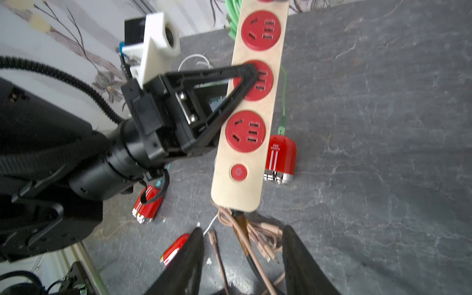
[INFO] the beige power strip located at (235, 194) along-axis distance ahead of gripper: 4.7 centimeters
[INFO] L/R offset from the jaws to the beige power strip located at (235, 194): left: 0.4 centimeters
